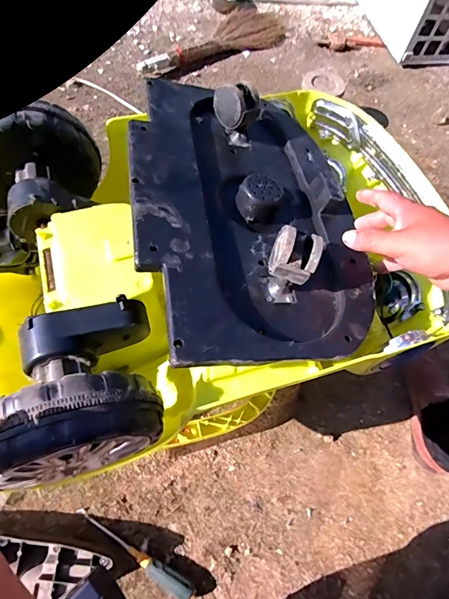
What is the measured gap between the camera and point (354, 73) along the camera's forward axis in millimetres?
1352

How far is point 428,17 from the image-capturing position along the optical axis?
48.71 inches

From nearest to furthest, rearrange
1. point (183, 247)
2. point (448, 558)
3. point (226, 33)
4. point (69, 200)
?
point (183, 247)
point (69, 200)
point (448, 558)
point (226, 33)

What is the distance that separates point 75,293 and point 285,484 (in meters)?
0.55

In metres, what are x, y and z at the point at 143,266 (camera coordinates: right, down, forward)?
(-0.079, -0.033, 0.370)

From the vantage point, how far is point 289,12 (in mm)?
1478

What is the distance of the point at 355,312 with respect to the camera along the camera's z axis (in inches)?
15.98

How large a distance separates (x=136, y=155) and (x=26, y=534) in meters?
0.66

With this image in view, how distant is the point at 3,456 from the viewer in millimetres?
292

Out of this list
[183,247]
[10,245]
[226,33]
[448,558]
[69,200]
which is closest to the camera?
[183,247]

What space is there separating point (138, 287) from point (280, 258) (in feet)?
0.56

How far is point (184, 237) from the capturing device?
397 millimetres

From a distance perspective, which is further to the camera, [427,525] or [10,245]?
[427,525]

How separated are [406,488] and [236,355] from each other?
0.61 meters

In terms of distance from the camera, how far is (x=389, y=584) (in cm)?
66.1

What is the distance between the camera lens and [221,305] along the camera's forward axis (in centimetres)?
36.5

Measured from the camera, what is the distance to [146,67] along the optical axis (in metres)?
1.20

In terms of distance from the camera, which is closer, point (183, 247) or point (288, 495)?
point (183, 247)

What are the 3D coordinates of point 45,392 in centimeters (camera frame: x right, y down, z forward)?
(-14.7, 7.6, 30.8)

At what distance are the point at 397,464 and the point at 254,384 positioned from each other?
0.54 metres

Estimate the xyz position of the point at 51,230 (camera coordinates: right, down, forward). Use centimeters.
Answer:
(-21.4, -8.6, 46.9)

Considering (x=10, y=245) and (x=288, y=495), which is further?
(x=288, y=495)

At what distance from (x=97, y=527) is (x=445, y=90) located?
5.426 feet
